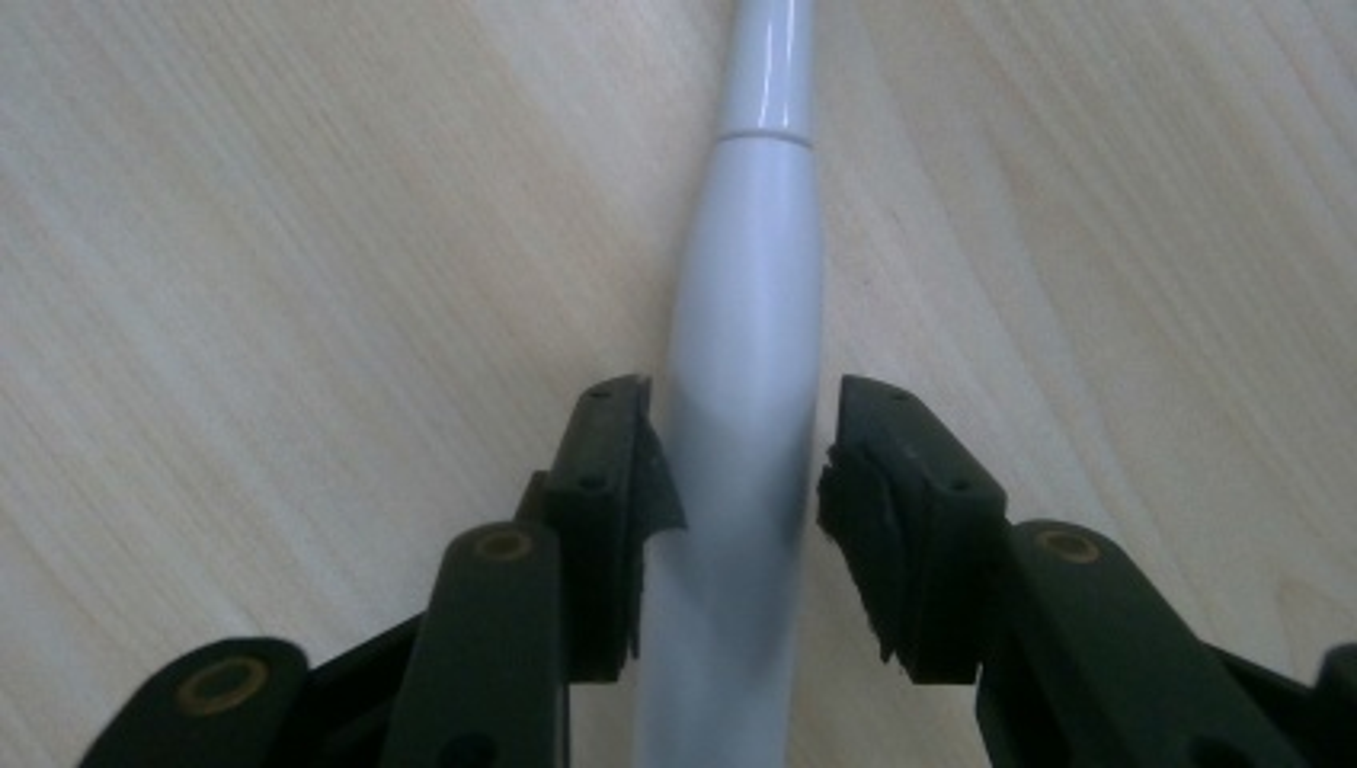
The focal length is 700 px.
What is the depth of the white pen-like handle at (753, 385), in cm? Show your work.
Actual span ≈ 2.0 cm
Edge pixels: (665, 378), (815, 391)
Span in the image = √((815 - 665)² + (391 - 378)²) = 151 px
Distance = focal length × actual span / span in the image = 700 × 2.0 / 151 = 9.3 cm
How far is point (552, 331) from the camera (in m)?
0.13
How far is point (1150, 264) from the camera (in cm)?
13.1
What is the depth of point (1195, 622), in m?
0.14
